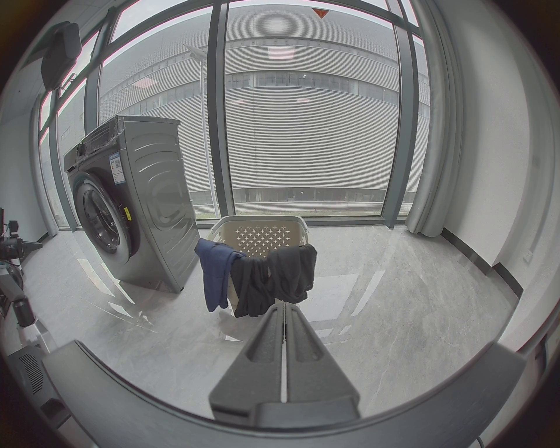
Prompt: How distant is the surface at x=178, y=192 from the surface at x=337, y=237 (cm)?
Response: Roughly 111.4 centimetres.

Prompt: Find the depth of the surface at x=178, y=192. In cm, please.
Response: Close to 69.3 centimetres.

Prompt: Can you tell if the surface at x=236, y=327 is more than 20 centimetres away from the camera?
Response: yes

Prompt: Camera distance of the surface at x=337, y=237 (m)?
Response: It's 1.151 metres away.

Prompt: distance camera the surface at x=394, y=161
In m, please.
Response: The camera is 1.113 metres from the surface at x=394, y=161.

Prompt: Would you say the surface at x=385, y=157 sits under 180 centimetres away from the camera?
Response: yes

